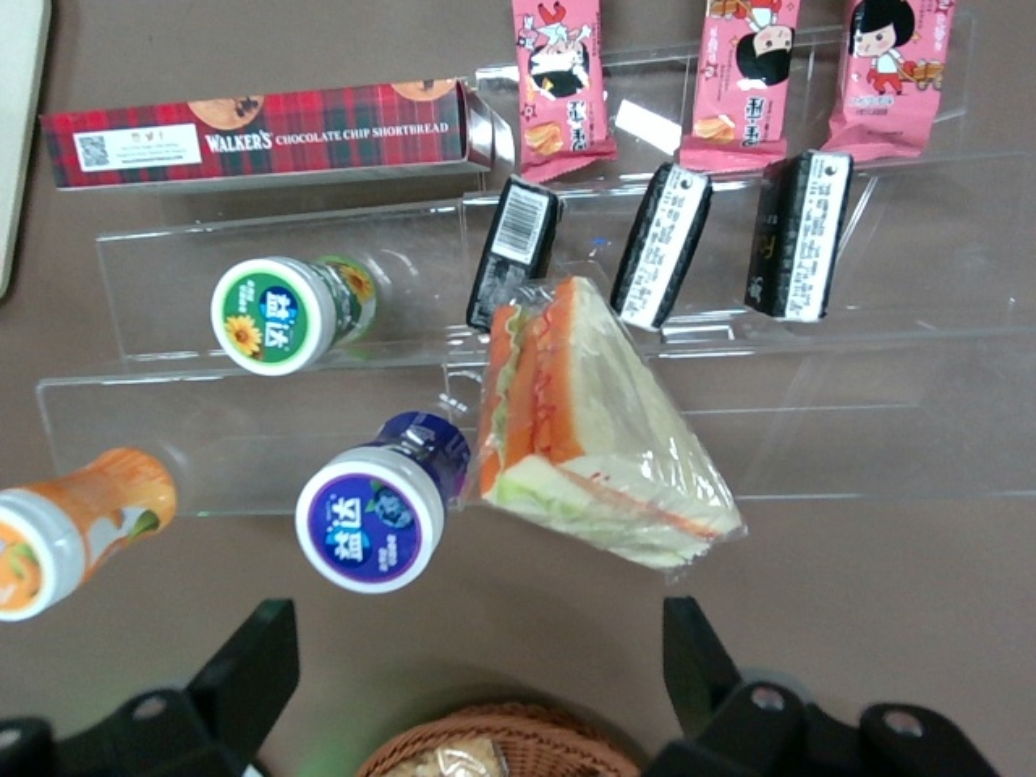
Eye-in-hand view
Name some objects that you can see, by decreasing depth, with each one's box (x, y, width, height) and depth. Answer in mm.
brown wicker basket: [356, 703, 283, 74], 450 mm
clear plastic tray: [39, 329, 997, 187], 419 mm
clear plastic tray: [99, 154, 937, 217], 398 mm
clear plastic tray: [474, 11, 500, 172], 398 mm
pink snack packet: [513, 0, 104, 183], 350 mm
pink snack packet: [680, 0, 121, 173], 330 mm
pink snack packet: [824, 0, 131, 162], 321 mm
red plaid biscuit box: [40, 79, 459, 110], 316 mm
black wrapped snack: [466, 176, 96, 156], 291 mm
black wrapped snack: [610, 162, 102, 168], 280 mm
black wrapped snack: [745, 151, 108, 171], 273 mm
orange and white bottle: [0, 448, 176, 174], 262 mm
wrapped sandwich: [479, 277, 262, 293], 190 mm

